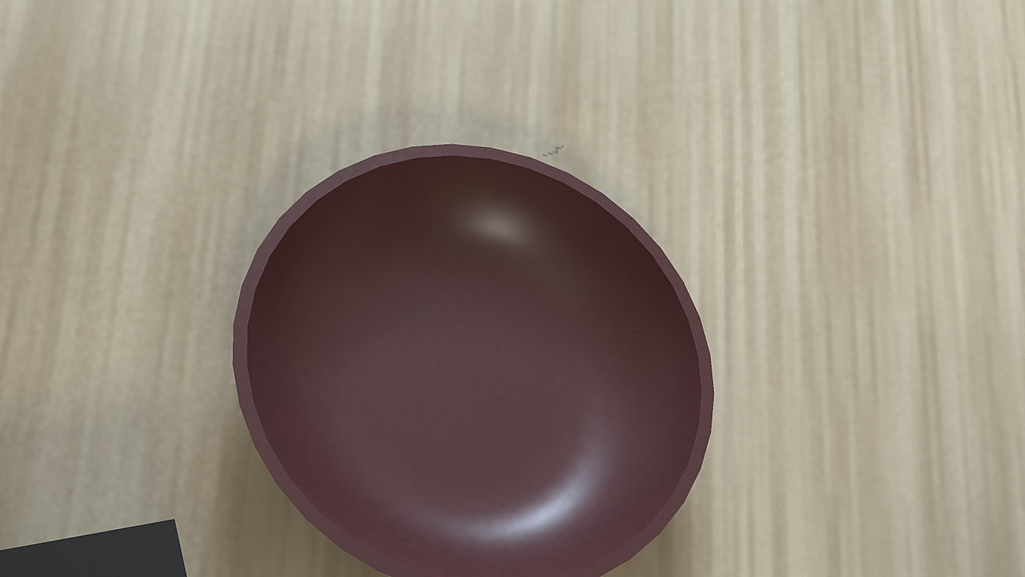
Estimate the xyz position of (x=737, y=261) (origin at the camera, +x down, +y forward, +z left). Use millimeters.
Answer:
(-7, 471, -55)

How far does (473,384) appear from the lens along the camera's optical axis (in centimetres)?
43.4

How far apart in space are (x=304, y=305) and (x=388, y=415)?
0.031m

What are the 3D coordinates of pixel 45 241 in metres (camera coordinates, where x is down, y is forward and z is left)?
(-0.010, 0.427, 0.103)

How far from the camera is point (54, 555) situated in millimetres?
352

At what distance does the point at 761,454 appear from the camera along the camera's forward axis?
0.449m

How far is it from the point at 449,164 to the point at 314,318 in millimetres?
47

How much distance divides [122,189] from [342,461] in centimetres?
8.2

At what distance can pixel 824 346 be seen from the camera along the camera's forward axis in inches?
18.37

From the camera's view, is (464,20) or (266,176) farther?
(464,20)

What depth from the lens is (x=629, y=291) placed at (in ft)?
1.454

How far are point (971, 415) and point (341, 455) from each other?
15.8cm

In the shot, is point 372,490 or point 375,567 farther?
point 372,490

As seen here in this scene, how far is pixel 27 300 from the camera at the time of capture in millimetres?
420

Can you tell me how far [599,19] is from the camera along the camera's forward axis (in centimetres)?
49.2

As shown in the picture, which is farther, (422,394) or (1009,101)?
(1009,101)

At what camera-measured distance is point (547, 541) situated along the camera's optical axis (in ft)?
1.365
